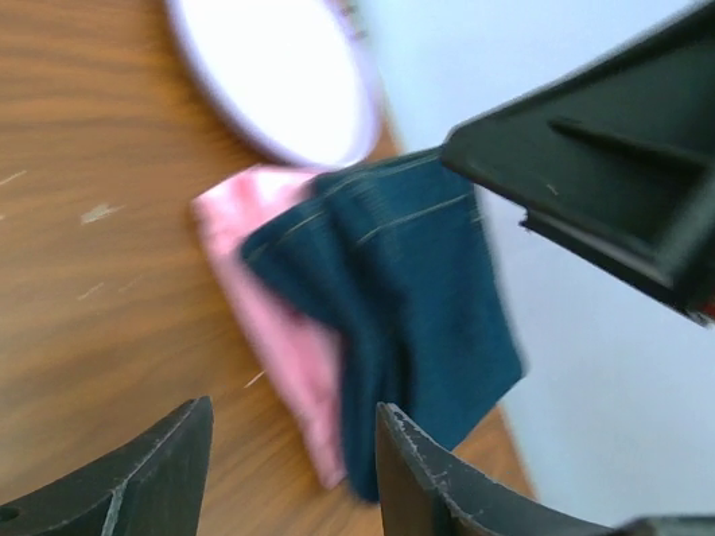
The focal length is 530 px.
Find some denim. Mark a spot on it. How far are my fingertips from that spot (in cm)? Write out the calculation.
Where the fingertips would meet: at (292, 414), depth ≈ 14.8 cm
Denim: at (383, 256), depth ≈ 32.6 cm
Forward = object depth − fingertip depth = 32.6 − 14.8 = 17.8 cm
Right of the fingertips ≈ 4.7 cm
Down from the fingertips ≈ -6.8 cm
Distance = √(forward² + right² + down²) = √(17.8² + 4.7² + (-6.8)²) = 19.6 cm
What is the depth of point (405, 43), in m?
0.565
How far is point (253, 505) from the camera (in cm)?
30.4
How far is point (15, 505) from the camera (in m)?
0.078
